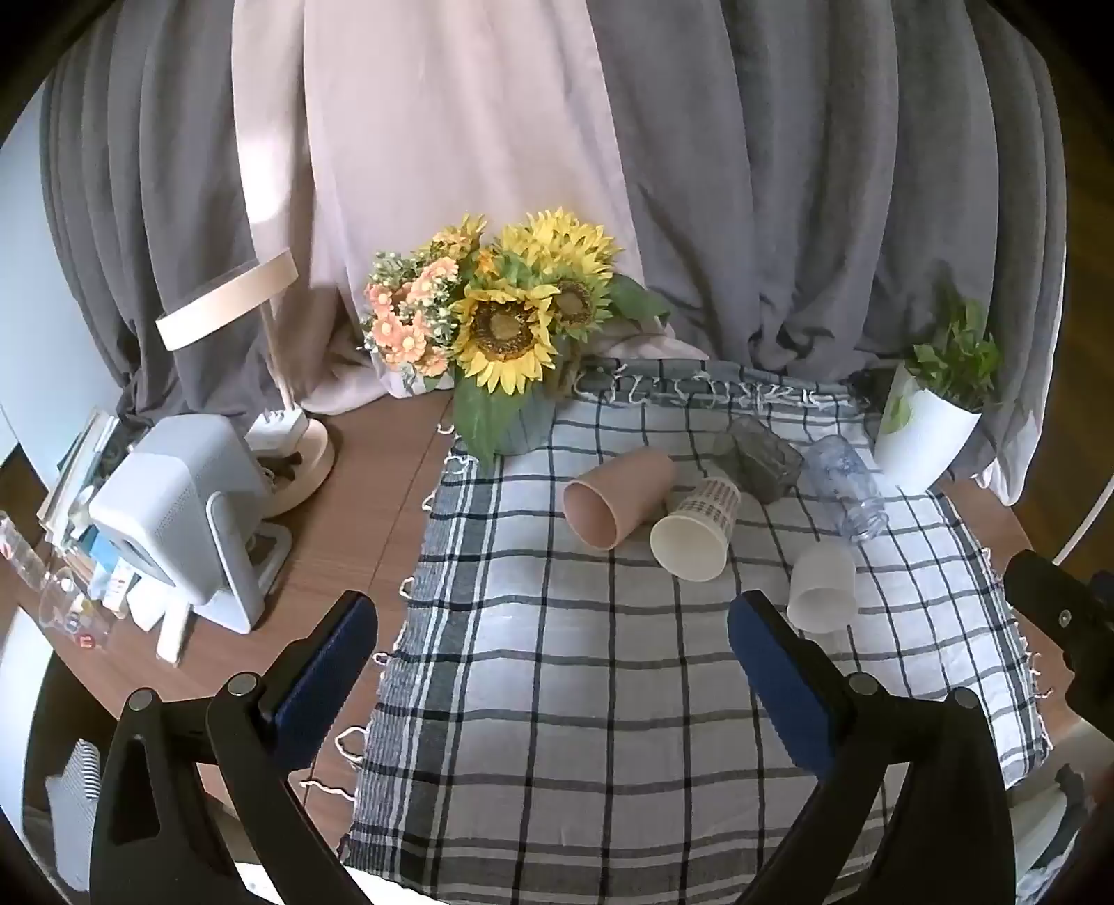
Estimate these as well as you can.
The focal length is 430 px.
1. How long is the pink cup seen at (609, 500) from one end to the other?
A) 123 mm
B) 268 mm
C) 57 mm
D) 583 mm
A
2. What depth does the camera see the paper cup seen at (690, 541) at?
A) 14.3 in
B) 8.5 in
A
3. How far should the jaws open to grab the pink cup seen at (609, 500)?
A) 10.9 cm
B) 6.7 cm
B
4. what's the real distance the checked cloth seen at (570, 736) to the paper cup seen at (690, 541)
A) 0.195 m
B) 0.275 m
A
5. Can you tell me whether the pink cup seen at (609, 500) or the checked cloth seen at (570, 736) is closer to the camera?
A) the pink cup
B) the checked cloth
B
